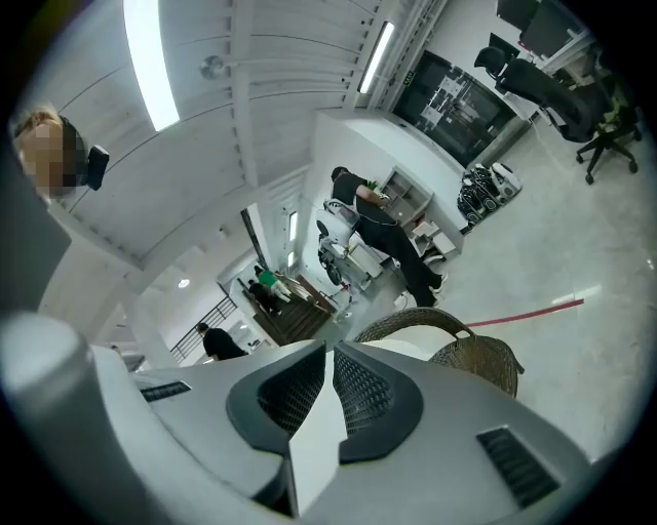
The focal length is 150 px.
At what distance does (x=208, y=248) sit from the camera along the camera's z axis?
5.663 metres

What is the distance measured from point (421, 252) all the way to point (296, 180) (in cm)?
246.6

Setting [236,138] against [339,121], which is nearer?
[236,138]

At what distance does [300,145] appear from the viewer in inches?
80.34

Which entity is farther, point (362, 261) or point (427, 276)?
point (362, 261)

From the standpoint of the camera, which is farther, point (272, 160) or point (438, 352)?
point (272, 160)

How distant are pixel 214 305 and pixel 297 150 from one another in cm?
681.7

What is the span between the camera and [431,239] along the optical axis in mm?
1517

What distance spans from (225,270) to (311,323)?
202.63 inches

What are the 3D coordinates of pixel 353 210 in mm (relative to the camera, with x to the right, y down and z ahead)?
(180, -401, 1147)

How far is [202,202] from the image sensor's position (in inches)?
59.95

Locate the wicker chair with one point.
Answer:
[467,350]

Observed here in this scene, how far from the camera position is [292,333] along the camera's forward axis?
346.6cm

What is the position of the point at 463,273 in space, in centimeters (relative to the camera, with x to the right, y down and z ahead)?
(118.1, 9.2, 112.5)

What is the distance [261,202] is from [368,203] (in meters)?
1.722

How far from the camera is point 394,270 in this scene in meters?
2.002

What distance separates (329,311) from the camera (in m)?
3.274

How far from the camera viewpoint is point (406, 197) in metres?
1.700
